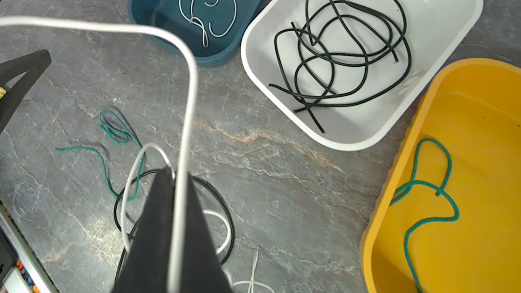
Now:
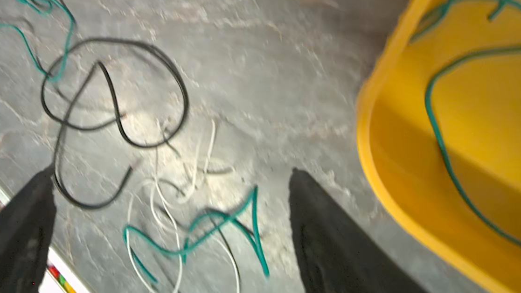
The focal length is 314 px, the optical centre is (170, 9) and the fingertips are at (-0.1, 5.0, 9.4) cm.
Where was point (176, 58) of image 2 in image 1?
[225, 195]
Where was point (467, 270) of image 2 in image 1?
out of view
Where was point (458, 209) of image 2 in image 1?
out of view
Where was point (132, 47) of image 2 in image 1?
[191, 181]
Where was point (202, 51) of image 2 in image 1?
[245, 192]
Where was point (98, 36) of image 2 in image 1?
[163, 168]
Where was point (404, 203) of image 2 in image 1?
out of view
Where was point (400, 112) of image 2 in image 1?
[388, 257]
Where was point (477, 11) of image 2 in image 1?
[427, 192]
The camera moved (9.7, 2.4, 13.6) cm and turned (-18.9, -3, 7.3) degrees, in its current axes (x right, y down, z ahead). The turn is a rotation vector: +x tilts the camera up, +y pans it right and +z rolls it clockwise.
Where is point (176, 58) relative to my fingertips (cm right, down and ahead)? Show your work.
Same point in image 1: (225, 195)
Lens distortion: small
With the camera's turn undone = (225, 195) rotated by (18.9, 3, -7.3) degrees = (249, 68)
Disparity in x = 249 - 176 = 73 px
Pixels from centre = 249 - 170 = 79 px
Depth = (focal length · move right - pixels from centre · move ahead) / disparity = (314 · 9.7 - 79 · 13.6) / 73 = (3045.8 - 1074.4) / 73 = 1971.4 / 73 = 27.0 cm
Right of the camera ≈ 0.5 cm
Down from the camera ≈ 4.0 cm
Offset = (right, down, depth) - fingertips = (0.5, 4.0, 27.0) - (-0.1, 5.0, 9.4) = (0.6, -1.0, 17.6) cm
Between the fingers? no
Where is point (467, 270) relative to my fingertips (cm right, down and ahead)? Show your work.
Same point in image 1: out of view, so can't triangulate
Depth ≈ 14.2 cm
Right of the camera ≈ 13.5 cm
Down from the camera ≈ 11.1 cm
Offset = (right, down, depth) - fingertips = (13.5, 11.1, 14.2) - (-0.1, 5.0, 9.4) = (13.6, 6.1, 4.8) cm
Between the fingers? no
